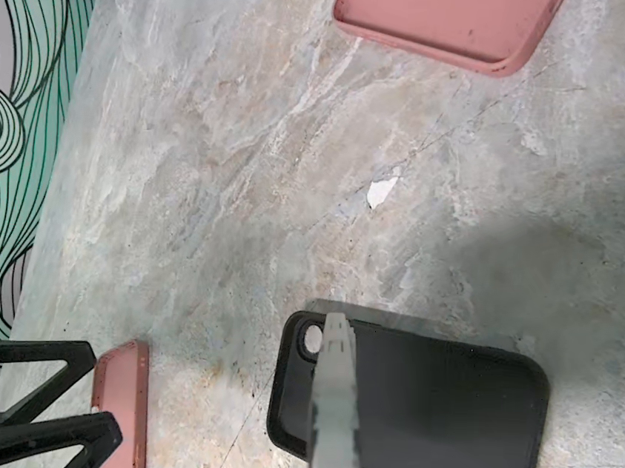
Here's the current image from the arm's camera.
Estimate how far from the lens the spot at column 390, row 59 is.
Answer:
The depth is 31.2 centimetres.
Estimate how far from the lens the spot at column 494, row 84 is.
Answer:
The depth is 25.6 centimetres.
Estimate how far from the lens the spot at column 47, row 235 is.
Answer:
The depth is 64.5 centimetres.
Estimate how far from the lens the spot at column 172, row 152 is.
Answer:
The depth is 47.3 centimetres.
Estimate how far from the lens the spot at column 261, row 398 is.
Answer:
The depth is 30.5 centimetres.
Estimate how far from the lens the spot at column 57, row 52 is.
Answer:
The depth is 75.2 centimetres.
